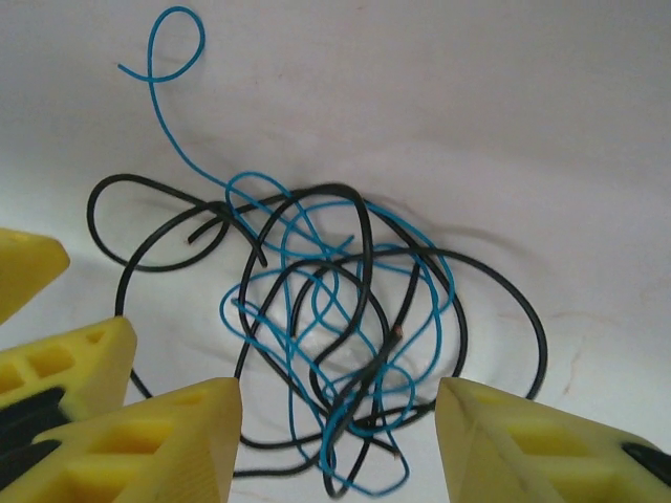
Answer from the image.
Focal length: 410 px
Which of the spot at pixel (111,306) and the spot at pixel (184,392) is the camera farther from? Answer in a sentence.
It would be the spot at pixel (111,306).
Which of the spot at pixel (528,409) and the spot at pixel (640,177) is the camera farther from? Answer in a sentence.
It would be the spot at pixel (640,177).
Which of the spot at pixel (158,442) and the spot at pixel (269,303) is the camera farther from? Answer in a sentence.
It would be the spot at pixel (269,303).
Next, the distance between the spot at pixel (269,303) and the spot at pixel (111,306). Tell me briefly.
approx 9.5 cm
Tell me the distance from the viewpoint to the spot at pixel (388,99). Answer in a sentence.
It's about 16.7 cm away.
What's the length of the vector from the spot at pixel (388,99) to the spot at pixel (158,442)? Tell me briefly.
About 14.5 cm apart.
